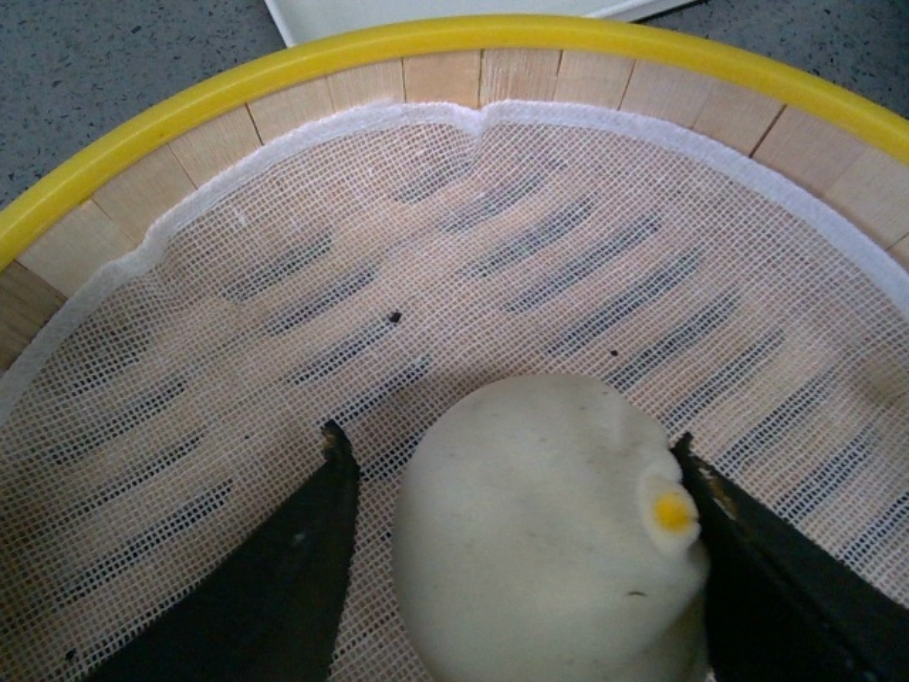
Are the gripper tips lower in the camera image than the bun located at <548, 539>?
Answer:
no
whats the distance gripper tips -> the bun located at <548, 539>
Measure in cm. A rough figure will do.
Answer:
3 cm
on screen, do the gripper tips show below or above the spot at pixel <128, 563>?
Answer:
above
